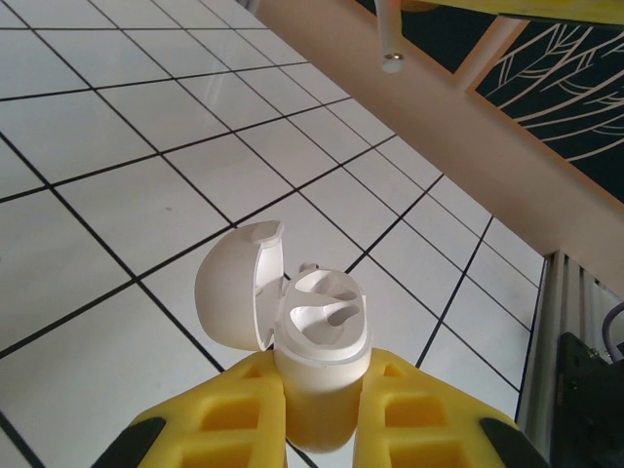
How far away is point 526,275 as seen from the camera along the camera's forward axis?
52.6 centimetres

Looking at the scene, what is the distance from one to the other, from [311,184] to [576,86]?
0.417 meters

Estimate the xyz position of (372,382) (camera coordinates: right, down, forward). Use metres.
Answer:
(0.012, 0.028, 0.074)

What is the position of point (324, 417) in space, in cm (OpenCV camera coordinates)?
(0.3, 3.7, 7.9)

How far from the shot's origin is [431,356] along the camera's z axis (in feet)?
1.140

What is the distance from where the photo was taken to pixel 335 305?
0.290ft

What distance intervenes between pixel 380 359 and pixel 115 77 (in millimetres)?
432

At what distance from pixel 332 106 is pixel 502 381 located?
0.434 meters

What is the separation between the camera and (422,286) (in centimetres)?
40.7

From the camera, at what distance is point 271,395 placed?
69 millimetres

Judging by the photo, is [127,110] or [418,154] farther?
[418,154]

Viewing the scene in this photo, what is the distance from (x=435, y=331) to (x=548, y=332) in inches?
7.39

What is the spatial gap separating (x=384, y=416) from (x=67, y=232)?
0.894ft

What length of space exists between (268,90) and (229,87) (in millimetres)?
63

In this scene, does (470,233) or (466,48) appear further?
(466,48)

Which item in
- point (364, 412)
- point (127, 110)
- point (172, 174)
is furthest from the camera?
point (127, 110)

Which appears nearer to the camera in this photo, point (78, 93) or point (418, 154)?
point (78, 93)

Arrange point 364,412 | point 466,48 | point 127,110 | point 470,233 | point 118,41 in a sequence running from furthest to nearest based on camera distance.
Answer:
point 466,48, point 470,233, point 118,41, point 127,110, point 364,412

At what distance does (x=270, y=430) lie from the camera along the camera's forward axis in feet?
0.199

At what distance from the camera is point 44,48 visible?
0.380 metres

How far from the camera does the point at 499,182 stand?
640 mm

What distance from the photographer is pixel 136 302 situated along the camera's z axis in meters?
0.258

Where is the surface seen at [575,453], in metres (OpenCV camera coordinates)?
(0.236, 0.194, 0.340)
